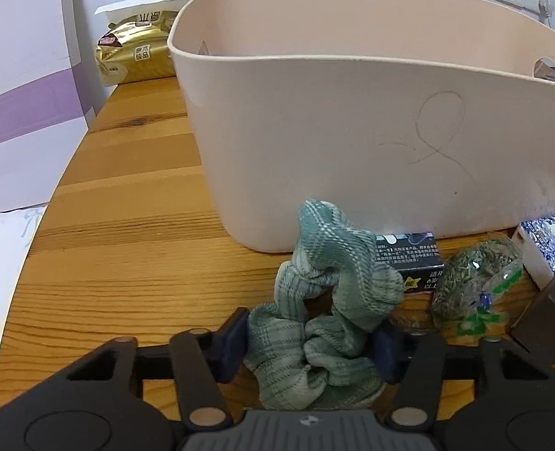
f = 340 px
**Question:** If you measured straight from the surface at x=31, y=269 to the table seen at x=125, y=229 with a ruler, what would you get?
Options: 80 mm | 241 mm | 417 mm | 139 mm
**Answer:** 80 mm

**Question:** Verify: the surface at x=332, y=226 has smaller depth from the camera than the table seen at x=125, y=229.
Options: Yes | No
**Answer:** Yes

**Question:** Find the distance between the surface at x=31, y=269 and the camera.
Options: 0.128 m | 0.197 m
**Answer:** 0.197 m

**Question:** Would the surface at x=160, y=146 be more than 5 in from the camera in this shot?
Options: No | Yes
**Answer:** Yes

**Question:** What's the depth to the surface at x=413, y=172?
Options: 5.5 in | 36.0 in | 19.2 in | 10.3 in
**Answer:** 5.5 in

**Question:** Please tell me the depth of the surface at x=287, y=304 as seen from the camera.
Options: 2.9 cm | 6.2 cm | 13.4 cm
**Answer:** 13.4 cm

